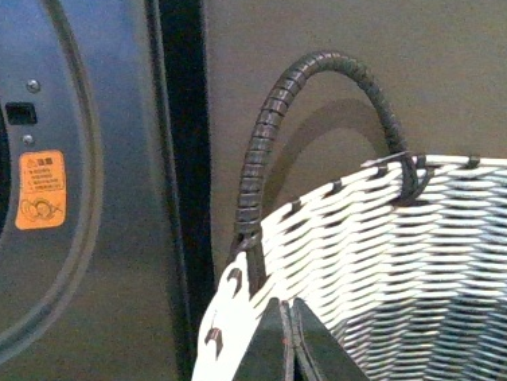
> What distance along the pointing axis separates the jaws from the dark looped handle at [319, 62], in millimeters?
201 millimeters.
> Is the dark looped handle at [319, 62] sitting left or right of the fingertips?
Right.
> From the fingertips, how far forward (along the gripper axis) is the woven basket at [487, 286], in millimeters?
229 millimeters.
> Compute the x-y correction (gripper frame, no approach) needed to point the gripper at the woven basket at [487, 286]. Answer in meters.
0.181 meters to the right, 0.187 meters down.
